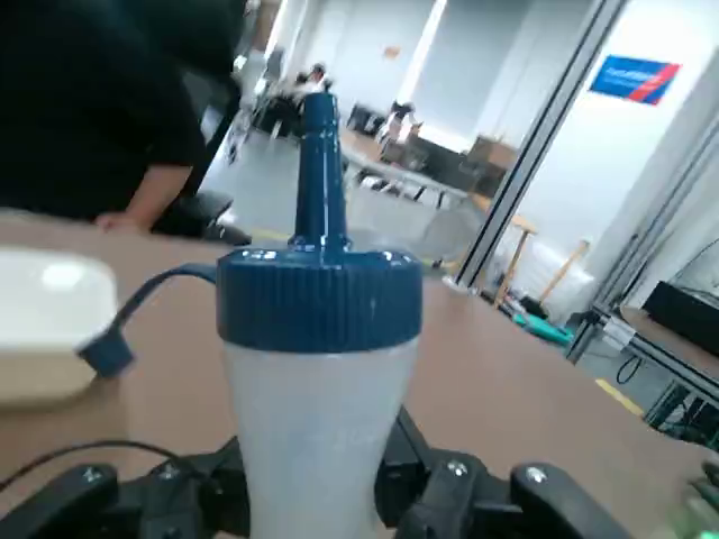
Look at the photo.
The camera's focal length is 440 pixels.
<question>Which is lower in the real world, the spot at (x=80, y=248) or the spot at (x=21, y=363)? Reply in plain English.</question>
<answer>It's the spot at (x=80, y=248).</answer>
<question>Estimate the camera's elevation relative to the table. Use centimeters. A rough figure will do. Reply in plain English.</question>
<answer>The camera is at 27 centimeters.</answer>
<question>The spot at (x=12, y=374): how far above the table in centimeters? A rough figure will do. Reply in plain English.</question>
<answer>Its height is 4 centimeters.</answer>
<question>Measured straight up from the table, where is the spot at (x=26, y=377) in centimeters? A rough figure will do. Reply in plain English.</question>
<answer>Its height is 3 centimeters.</answer>
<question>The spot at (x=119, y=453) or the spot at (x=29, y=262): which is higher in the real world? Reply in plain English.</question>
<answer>It's the spot at (x=29, y=262).</answer>
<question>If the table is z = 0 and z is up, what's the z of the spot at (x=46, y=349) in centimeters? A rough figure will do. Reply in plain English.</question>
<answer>It's 6 centimeters up.</answer>
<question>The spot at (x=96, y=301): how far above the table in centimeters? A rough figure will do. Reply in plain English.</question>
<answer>It's 6 centimeters up.</answer>
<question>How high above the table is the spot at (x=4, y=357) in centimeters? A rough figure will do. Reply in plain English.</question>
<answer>Its height is 5 centimeters.</answer>
